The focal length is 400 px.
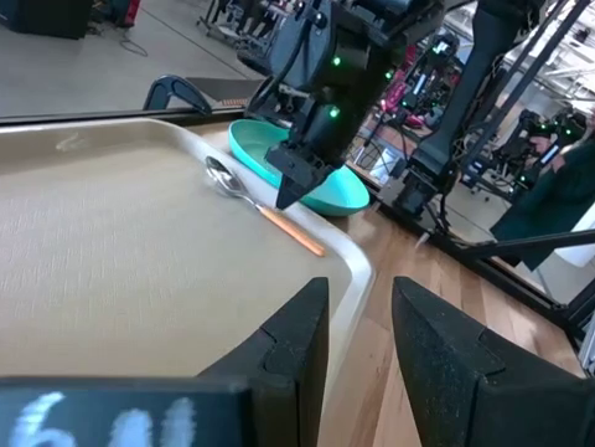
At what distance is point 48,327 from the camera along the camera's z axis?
25.6 cm

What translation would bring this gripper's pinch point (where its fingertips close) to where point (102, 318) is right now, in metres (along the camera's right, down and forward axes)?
(-0.150, 0.044, 0.171)

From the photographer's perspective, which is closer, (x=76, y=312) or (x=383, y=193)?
(x=76, y=312)

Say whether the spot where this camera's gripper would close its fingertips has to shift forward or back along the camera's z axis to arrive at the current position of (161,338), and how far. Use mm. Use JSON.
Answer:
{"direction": "forward", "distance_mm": 179}

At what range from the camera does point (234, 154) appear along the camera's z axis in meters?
0.57

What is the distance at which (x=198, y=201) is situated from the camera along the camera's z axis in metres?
0.46

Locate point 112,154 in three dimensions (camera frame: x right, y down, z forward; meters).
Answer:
(-0.203, -0.076, 0.458)

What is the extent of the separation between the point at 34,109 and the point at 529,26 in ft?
7.92

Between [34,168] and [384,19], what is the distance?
13.39 inches

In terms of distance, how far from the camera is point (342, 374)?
344 millimetres

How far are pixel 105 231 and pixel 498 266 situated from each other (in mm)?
703

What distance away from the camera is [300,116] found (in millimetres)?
415

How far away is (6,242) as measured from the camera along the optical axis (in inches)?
11.66

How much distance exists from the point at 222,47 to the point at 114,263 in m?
5.32

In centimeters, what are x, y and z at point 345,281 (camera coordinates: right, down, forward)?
(5.7, 6.8, 47.0)

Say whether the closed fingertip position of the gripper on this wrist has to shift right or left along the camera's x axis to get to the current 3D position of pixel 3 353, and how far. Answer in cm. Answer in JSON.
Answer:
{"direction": "left", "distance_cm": 18.1}

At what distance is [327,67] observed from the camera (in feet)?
1.12

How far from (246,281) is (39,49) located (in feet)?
10.71

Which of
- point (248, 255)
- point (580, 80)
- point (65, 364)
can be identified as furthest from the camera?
point (580, 80)

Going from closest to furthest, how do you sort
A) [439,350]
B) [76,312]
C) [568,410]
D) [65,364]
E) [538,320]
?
1. [568,410]
2. [439,350]
3. [65,364]
4. [76,312]
5. [538,320]

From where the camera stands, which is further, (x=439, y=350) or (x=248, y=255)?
(x=248, y=255)

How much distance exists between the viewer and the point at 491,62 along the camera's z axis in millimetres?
554

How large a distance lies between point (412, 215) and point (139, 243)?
1.712 feet

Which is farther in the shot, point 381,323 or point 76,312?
point 381,323

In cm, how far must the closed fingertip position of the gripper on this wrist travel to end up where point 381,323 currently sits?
35.1

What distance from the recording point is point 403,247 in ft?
2.16

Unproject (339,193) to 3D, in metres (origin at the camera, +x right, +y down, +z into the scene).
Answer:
(0.072, -0.052, 0.687)
